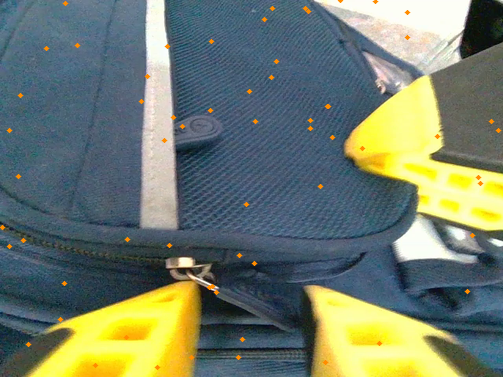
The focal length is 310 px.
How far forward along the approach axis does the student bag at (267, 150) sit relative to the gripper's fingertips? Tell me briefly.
Roughly 1.6 inches.

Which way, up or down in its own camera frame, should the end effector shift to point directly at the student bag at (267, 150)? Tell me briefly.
Up.

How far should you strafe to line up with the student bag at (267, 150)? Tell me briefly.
Approximately 0.2 inches to the right.

